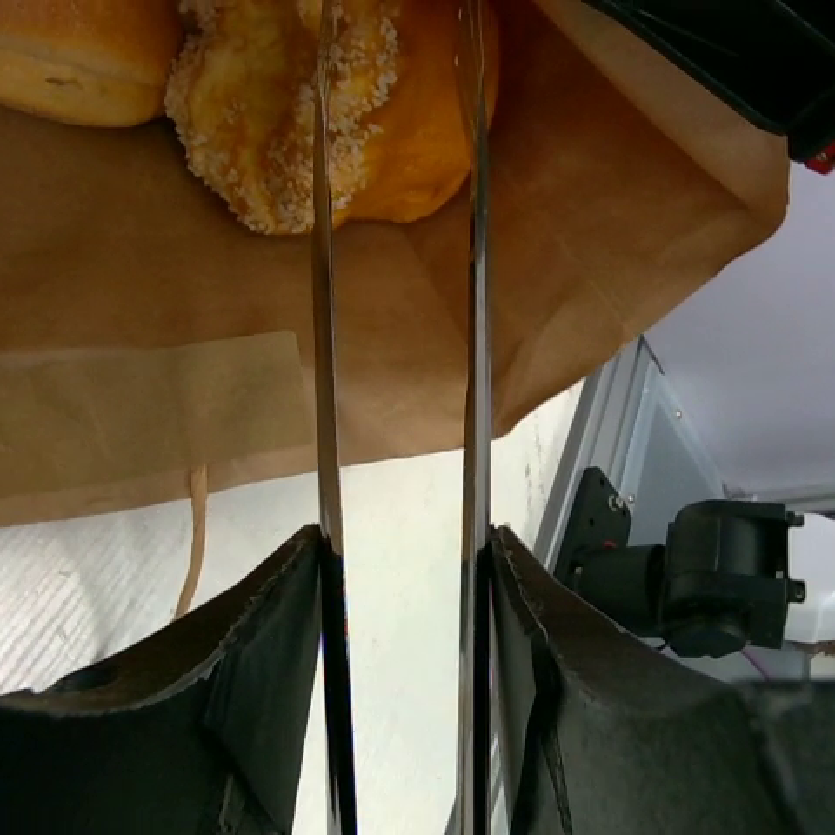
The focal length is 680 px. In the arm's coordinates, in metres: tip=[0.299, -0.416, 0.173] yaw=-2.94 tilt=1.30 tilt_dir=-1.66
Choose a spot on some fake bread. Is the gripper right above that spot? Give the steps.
Fake bread: pixel (251, 122)
Where the gripper would land: (105, 583)
Error right in the image ≈ -0.002 m
Error up in the image ≈ 0.168 m
Image right, in the arm's axes = (cos(yaw), sin(yaw)) = (cos(-2.94), sin(-2.94)) = (-0.980, -0.200)
Image up, in the arm's axes = (-sin(yaw), cos(yaw)) = (0.200, -0.980)
Move = error right × image right + error up × image up = -0.002 × (-0.980, -0.200) + 0.168 × (0.200, -0.980) = (0.036, -0.164) m
New position = tip + move = (0.299, -0.416) + (0.036, -0.164) = (0.335, -0.580) m
Length of the move = √(0.036² + (-0.164)²) = 0.168 m
Lined up (within 0.02 m)? 0.168 ≥ 0.02, so no
